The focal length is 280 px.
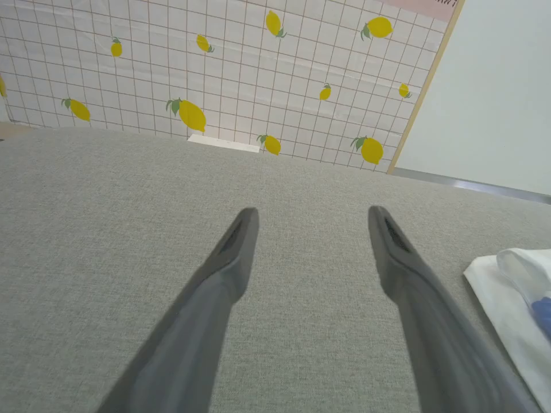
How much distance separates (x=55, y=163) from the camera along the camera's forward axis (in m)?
0.323

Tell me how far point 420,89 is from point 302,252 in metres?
0.789

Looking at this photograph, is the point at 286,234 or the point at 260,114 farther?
the point at 260,114

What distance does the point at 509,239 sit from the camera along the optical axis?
1.040 feet

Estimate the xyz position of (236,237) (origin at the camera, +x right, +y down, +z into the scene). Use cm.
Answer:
(-1.3, 1.0, 9.6)

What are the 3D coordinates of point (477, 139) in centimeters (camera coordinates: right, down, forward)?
(80.5, -26.8, 103.7)

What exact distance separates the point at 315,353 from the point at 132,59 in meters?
0.906

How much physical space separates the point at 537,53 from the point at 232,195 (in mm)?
1196

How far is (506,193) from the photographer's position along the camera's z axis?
3.848 feet

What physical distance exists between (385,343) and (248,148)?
78.6 centimetres

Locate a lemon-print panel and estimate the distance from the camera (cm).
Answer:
(222, 75), 81.1 cm

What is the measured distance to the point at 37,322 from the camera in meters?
0.181

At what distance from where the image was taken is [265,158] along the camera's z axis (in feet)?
1.365

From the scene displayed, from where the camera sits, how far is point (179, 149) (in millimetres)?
398

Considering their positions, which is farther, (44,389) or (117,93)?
(117,93)

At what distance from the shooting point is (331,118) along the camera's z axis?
0.864m

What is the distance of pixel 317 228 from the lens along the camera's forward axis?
28.2cm

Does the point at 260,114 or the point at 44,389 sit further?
the point at 260,114
